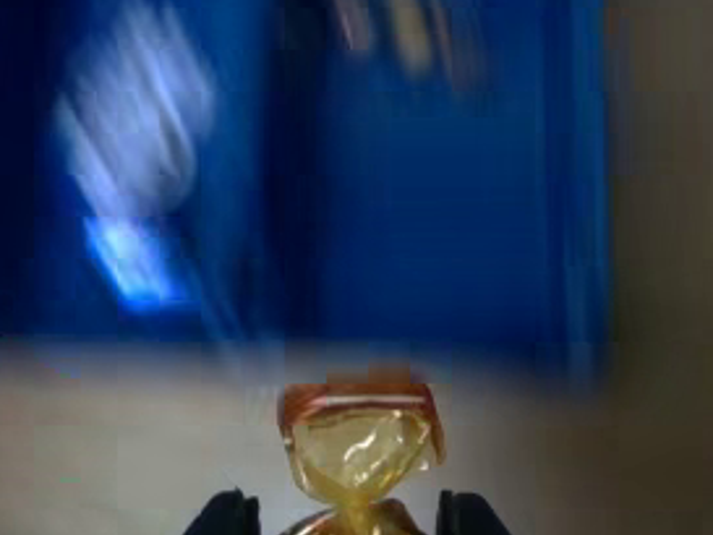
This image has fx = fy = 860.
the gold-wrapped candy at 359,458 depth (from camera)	9.2 centimeters
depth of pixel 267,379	28.8 centimeters
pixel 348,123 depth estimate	29.4 centimeters
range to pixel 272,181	26.7 centimeters
